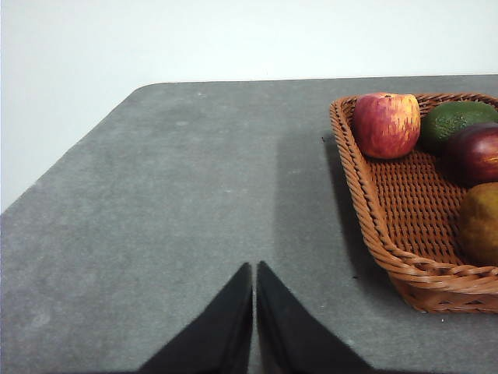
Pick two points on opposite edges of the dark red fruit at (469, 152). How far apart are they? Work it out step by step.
Real size ≈ 5.4 cm
Edge pixels: (469, 126), (469, 183)
Size in pixels = 183 - 126 = 57 px
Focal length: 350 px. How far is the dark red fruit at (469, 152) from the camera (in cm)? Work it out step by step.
Distance from the camera = focal length · real size / size in pixels = 350 · 5.4 / 57 = 33.2 cm
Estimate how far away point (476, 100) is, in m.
0.401
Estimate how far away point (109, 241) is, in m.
0.314
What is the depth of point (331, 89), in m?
0.648
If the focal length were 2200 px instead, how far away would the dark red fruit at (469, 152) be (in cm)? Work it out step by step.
Distance from the camera = focal length · real size / size in pixels = 2200 · 5.4 / 57 = 208.4 cm
